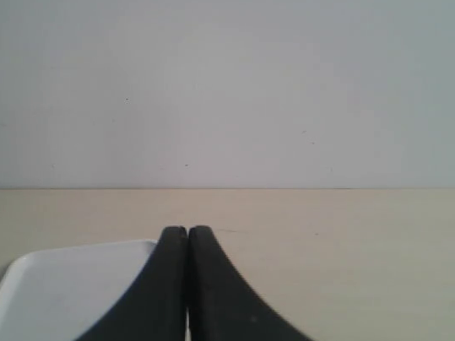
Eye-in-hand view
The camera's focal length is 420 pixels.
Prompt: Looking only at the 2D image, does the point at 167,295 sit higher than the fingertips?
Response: No.

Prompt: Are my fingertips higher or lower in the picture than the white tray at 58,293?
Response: Higher.

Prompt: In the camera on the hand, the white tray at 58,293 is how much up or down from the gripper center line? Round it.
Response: 0.26 meters down.

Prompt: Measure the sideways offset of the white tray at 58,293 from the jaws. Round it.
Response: 0.14 meters to the left.

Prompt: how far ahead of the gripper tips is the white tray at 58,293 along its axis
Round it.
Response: 0.29 meters.

